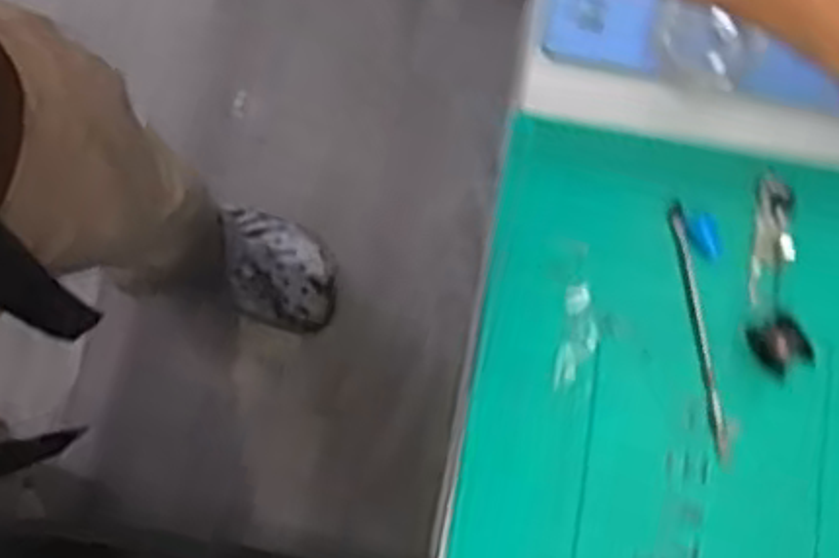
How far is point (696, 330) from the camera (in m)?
0.575
